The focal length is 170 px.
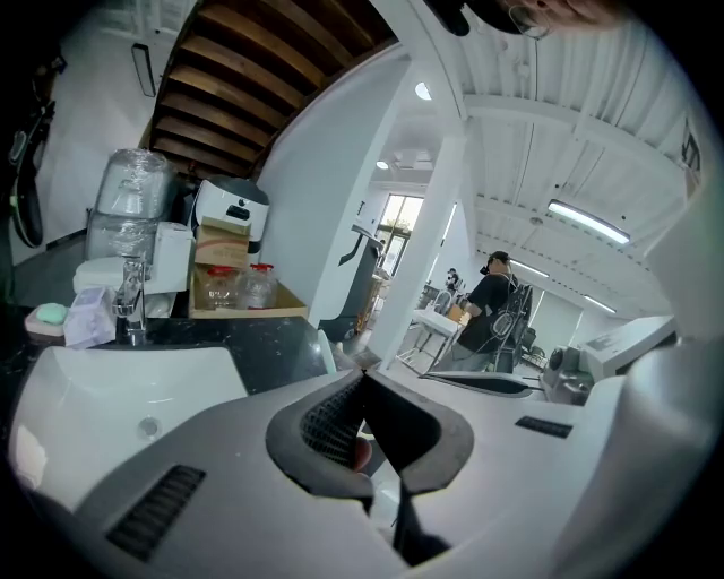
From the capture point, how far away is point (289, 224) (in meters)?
1.164

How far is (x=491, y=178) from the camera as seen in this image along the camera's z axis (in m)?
1.914

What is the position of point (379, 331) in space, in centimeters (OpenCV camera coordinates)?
(17.1, 42.5, 166.1)

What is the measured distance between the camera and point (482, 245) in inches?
178.83

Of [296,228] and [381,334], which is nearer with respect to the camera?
[296,228]

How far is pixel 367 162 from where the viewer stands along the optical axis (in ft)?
2.698

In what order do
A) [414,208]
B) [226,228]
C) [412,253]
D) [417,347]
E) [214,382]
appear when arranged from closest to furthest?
[214,382] → [226,228] → [412,253] → [417,347] → [414,208]

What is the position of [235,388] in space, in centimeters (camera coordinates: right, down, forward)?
(-23.8, 18.8, 25.3)

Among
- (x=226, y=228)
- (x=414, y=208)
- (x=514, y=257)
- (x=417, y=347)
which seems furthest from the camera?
(x=414, y=208)

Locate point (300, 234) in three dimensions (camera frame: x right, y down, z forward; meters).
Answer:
(-0.409, -0.362, 1.068)

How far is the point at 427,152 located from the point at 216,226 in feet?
18.884

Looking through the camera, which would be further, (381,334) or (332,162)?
(381,334)

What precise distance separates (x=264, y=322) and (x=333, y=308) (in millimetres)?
950

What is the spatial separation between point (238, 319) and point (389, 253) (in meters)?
6.819

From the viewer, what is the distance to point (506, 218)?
2765mm

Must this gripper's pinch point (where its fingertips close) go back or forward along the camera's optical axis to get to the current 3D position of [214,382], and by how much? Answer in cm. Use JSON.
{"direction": "forward", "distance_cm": 13.0}

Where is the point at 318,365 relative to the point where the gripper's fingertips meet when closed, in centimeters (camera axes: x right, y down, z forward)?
(-12.1, 14.4, 30.2)

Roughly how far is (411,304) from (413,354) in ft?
3.833

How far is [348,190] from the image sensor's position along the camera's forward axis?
2.783 feet

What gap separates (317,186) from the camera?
3.329 feet

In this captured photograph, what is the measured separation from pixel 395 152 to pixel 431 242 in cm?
554.7

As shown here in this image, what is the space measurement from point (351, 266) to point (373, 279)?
17.45 inches

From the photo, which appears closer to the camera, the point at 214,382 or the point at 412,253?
the point at 214,382

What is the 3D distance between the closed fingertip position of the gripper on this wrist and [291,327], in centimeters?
49.3

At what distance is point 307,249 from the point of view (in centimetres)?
100.9

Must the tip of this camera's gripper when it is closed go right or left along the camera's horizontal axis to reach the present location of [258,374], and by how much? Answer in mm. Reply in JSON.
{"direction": "left", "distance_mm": 226}

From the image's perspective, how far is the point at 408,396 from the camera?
74mm
